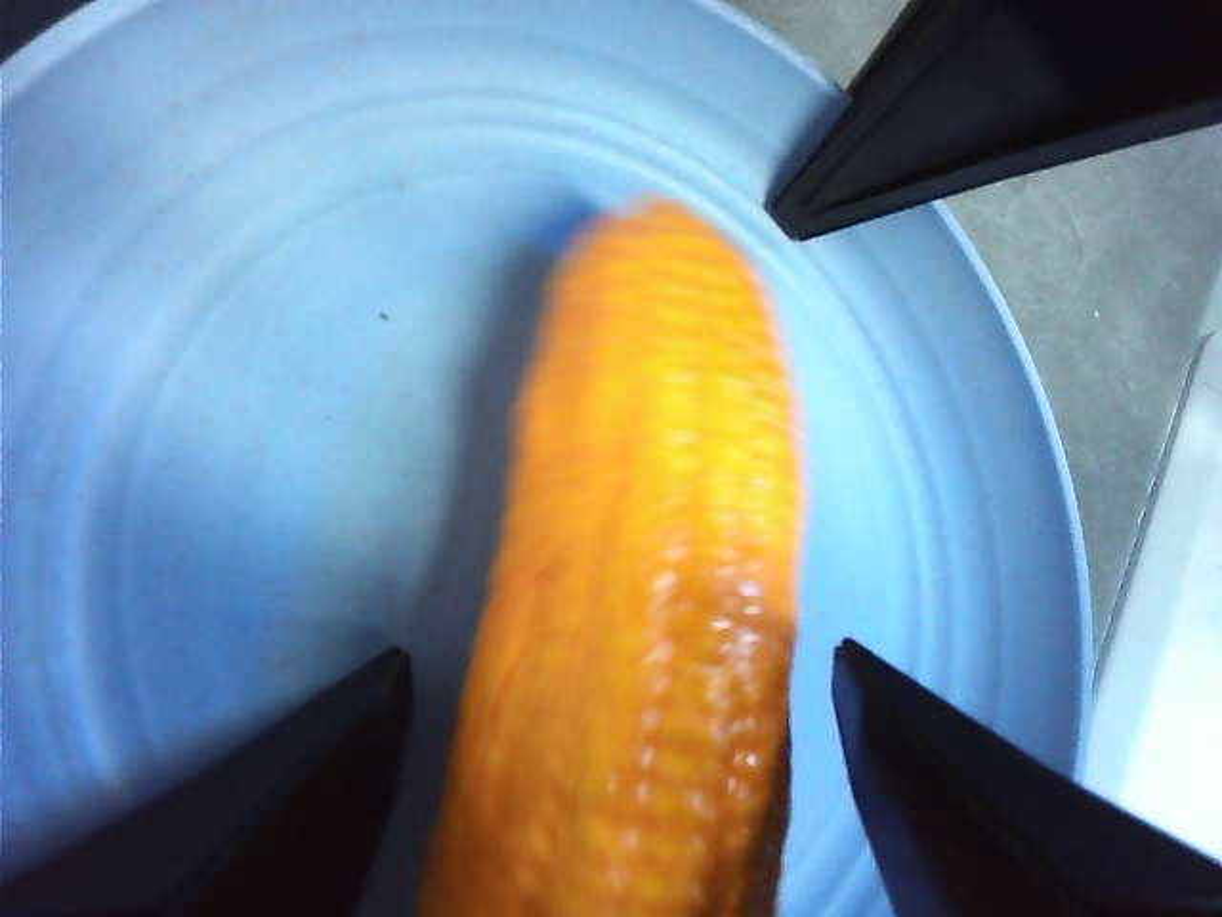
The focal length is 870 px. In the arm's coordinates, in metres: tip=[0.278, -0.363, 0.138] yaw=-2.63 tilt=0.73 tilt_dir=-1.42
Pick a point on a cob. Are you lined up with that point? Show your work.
Cob: pixel (650, 629)
Where the gripper would land, going straight down: (632, 668)
Offset right in the image ≈ -0.003 m
Offset up in the image ≈ 0.003 m
Image right, in the arm's axes = (cos(yaw), sin(yaw)) = (cos(-2.63), sin(-2.63)) = (-0.872, -0.490)
Image up, in the arm's axes = (-sin(yaw), cos(yaw)) = (0.490, -0.872)
Move = offset right × image right + offset up × image up = -0.003 × (-0.872, -0.490) + 0.003 × (0.490, -0.872) = (0.004, -0.001) m
Goal = tip + move = (0.278, -0.363) + (0.004, -0.001) = (0.282, -0.364) m
Length of the move = √(0.004² + (-0.001)²) = 0.004 m
Lined up (within 0.02 m)? 0.004 < 0.02, so yes
